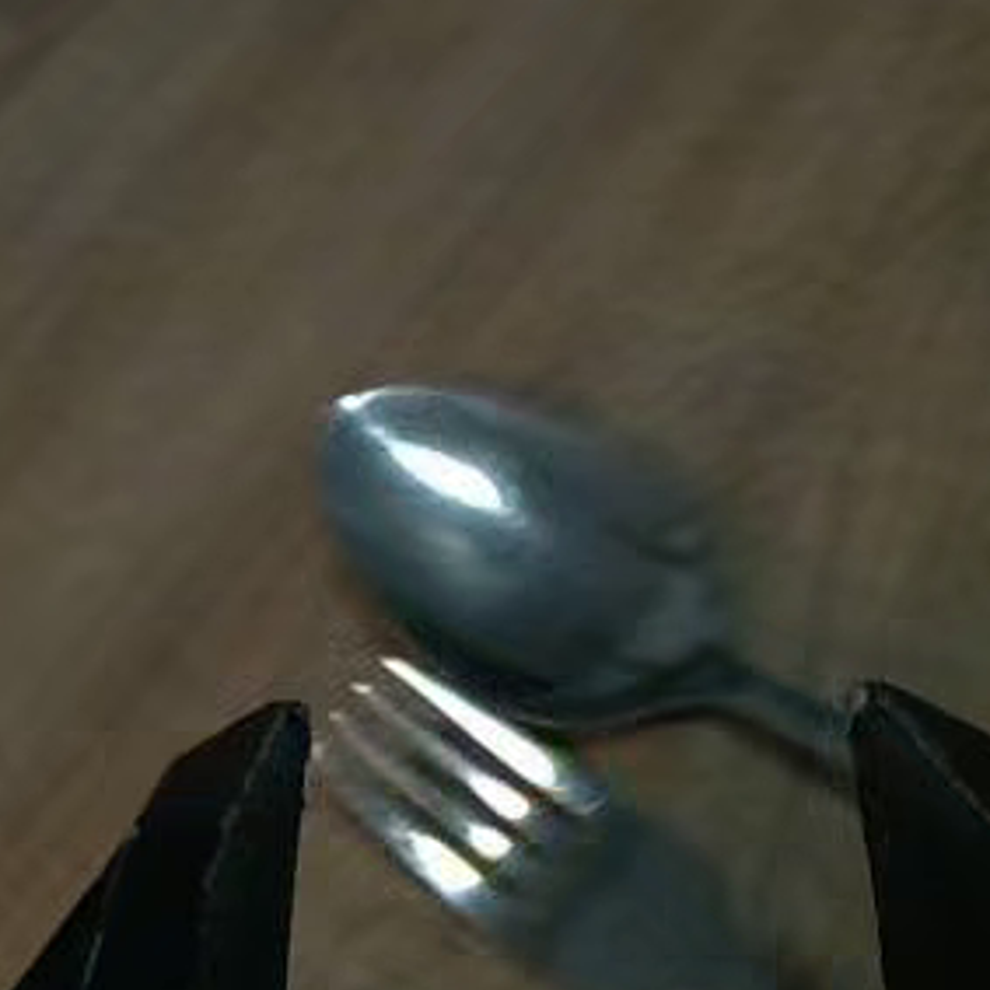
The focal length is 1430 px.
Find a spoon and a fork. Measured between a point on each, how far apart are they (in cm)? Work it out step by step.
Spoon: at (529, 547), depth ≈ 18.5 cm
Fork: at (491, 816), depth ≈ 18.3 cm
Difference across the image ≈ 3.5 cm
Depth difference = 18.5 − 18.3 = 0.2 cm
Total distance = √(difference across the image² + depth difference²) = √(3.5² + 0.2²) = 3.5 cm
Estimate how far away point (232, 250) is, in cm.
28.4
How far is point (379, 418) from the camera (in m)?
0.194
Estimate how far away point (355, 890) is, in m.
0.185
